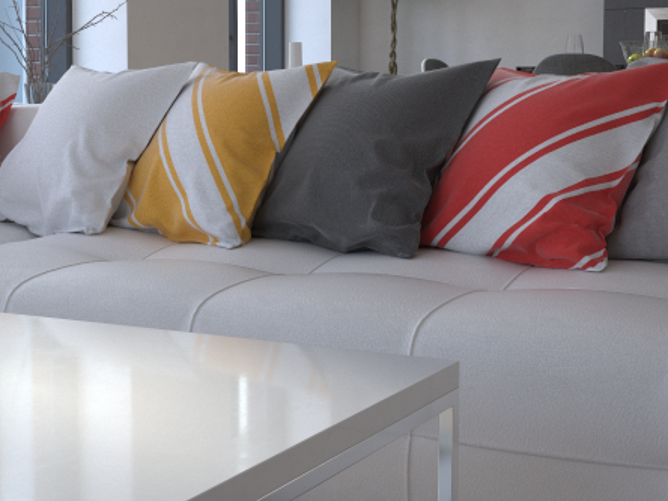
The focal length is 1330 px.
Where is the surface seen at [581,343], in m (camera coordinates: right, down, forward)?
(0.37, 0.14, 2.02)

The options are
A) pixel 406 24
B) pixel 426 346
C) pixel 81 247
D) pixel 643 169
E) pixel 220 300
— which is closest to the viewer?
pixel 426 346

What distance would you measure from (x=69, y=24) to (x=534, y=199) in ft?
15.1

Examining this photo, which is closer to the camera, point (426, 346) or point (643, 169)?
point (426, 346)

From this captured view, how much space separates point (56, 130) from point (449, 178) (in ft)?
3.30

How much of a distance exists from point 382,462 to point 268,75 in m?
1.16

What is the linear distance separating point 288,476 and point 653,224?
59.1 inches

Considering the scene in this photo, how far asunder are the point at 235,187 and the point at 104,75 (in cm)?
58

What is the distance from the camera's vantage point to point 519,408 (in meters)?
2.04

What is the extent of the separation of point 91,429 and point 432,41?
7.70 metres

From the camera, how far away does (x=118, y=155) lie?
10.2 feet

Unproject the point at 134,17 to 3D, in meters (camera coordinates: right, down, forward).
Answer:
(-1.01, -1.18, 6.66)

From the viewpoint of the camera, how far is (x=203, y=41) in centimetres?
726

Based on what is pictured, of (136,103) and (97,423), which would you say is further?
(136,103)

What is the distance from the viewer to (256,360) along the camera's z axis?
5.49 ft

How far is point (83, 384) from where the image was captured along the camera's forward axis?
5.03 feet

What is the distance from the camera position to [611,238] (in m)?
2.65

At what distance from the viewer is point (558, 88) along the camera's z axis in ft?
8.93

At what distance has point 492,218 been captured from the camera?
268 cm

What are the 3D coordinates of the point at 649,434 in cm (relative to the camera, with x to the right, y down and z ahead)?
(45, 26, 196)

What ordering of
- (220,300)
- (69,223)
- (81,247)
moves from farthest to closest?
(69,223) → (81,247) → (220,300)

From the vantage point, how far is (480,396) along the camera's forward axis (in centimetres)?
207

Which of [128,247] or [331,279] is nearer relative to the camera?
[331,279]
